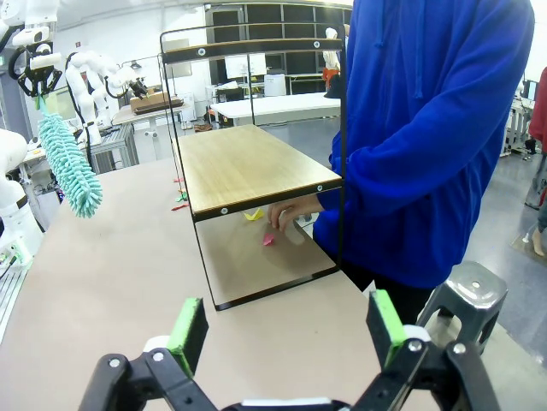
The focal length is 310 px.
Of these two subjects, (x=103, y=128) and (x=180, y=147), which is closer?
(x=180, y=147)

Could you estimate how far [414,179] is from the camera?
382mm

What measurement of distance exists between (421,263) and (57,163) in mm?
773

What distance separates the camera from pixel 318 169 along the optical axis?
1.450 feet

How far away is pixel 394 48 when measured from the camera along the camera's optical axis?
416mm

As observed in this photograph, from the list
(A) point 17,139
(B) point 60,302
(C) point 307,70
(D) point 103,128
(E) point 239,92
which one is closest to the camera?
(B) point 60,302

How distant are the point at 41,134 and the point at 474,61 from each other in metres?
0.854

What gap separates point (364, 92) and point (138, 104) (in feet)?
7.373

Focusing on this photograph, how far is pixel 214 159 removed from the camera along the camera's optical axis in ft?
1.710

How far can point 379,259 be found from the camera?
1.896 ft

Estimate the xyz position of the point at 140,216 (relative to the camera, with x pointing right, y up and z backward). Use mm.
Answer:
(-324, -12, -705)

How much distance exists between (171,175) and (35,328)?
630mm

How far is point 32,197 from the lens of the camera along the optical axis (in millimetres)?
1956

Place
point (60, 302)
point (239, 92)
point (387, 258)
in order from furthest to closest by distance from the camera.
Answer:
point (239, 92)
point (387, 258)
point (60, 302)

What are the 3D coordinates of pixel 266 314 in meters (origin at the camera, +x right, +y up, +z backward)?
(-0.010, -0.145, -0.420)

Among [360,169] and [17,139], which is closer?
[360,169]

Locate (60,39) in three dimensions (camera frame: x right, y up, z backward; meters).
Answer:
(-4.279, 3.440, -4.409)

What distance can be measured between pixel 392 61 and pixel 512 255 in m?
1.903

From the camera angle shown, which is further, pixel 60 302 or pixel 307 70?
pixel 307 70

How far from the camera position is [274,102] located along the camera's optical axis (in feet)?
7.226

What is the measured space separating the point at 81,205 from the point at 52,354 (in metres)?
0.322

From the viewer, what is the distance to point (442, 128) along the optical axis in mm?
333

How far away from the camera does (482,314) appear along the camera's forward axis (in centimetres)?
85.9
